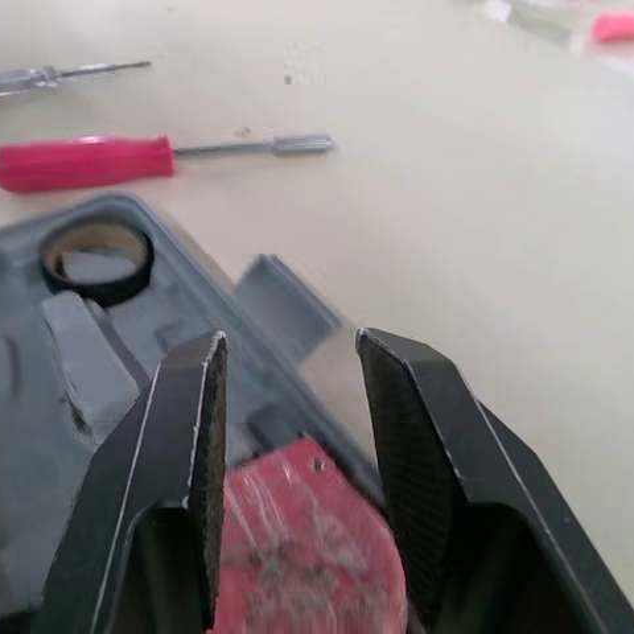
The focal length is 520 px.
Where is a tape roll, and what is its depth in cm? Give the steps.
Position in the image: (87, 234)
Edge pixels: (43, 251), (150, 272)
Apparent span = sqrt((150 - 43)**2 + (272 - 251)**2) = 109 px
Physical span ~ 4.3 cm
Distance = focal length * physical span / apparent span = 520 * 4.3 / 109 = 20.5 cm
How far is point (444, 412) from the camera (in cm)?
6.7
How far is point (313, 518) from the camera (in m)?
0.135
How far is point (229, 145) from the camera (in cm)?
27.9
